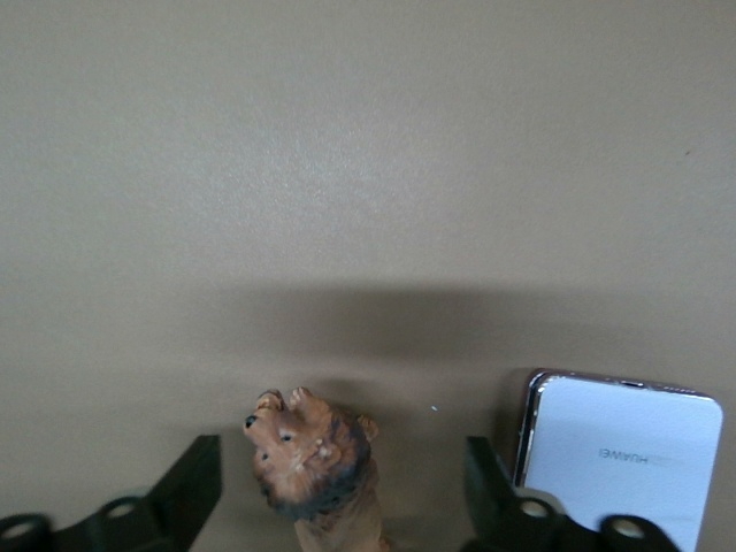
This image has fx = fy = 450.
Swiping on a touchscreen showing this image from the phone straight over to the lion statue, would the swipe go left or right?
left
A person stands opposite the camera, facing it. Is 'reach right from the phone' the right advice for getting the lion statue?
yes
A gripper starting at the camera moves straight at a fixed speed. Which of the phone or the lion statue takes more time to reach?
the phone
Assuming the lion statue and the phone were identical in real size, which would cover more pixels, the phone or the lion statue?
the lion statue
